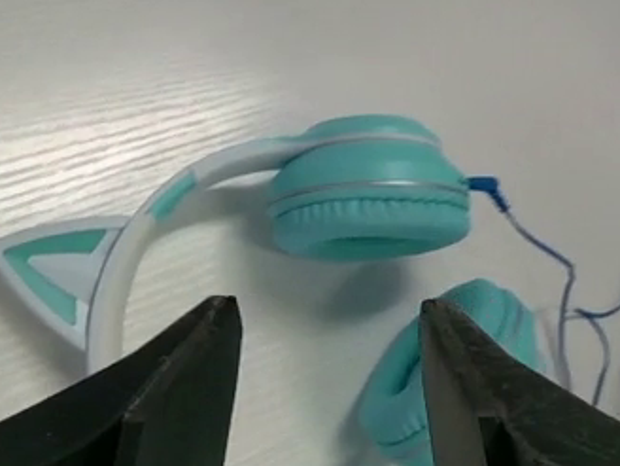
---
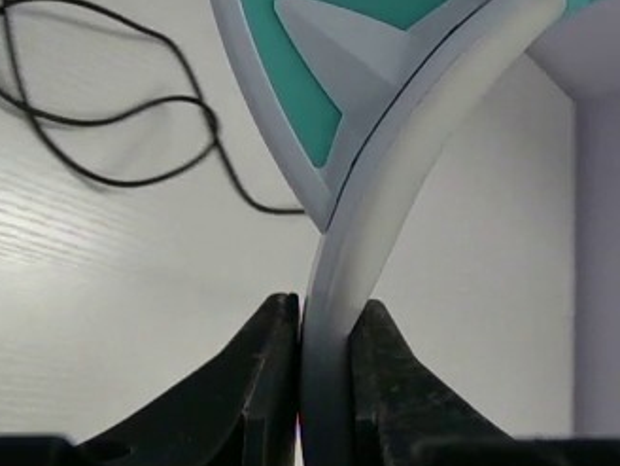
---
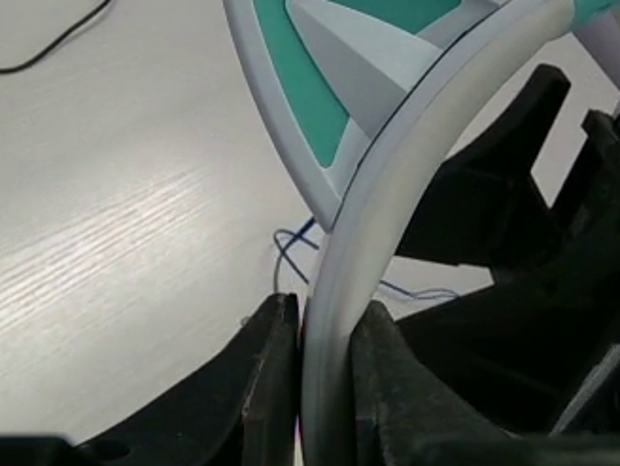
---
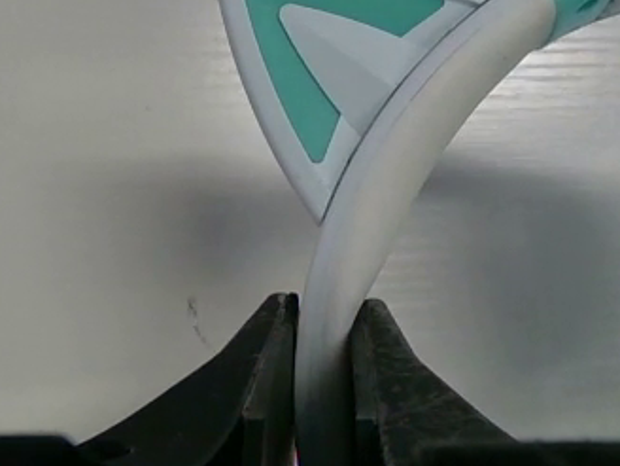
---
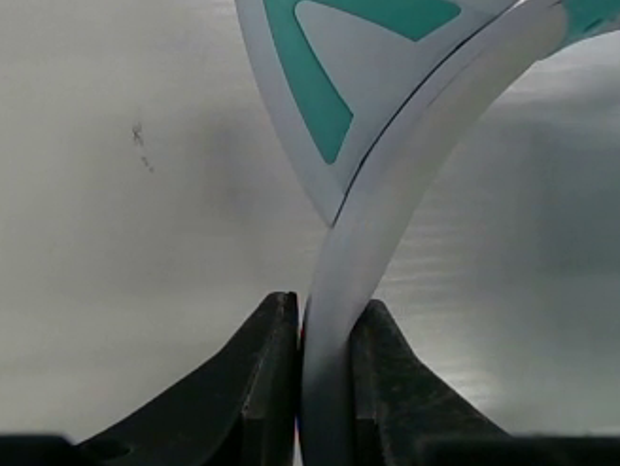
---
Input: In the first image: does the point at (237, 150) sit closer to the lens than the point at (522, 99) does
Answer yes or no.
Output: Yes
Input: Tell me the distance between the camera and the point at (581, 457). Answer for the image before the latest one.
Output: Around 1.3 in
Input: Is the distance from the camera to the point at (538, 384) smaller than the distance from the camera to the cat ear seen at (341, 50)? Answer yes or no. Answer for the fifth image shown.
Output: No
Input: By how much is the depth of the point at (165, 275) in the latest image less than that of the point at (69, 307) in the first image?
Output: 2.8 in
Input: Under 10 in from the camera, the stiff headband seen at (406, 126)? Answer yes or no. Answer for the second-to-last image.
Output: Yes
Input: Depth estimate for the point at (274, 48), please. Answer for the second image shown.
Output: Around 4.8 in
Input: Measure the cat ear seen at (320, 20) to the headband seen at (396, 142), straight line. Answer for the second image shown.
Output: Around 1.0 in
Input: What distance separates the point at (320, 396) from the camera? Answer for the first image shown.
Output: Around 13.2 in
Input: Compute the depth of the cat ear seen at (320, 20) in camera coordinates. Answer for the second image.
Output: Around 4.8 in
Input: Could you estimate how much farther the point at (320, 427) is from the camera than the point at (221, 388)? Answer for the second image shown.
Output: Around 1.0 in
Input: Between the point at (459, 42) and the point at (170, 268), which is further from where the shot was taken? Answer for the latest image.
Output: The point at (170, 268)
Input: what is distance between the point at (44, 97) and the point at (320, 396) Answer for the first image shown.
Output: Around 6.9 in
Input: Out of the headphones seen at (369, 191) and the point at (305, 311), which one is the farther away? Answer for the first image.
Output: The point at (305, 311)
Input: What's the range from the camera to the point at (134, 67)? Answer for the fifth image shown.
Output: Around 7.9 in
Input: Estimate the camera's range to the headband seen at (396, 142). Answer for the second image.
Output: Around 4.7 in
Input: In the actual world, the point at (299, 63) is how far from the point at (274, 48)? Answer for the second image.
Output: Around 0.2 in
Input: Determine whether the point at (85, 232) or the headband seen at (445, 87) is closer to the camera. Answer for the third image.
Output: The headband seen at (445, 87)
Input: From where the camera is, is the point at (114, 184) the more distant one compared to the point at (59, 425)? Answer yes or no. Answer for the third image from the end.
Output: Yes
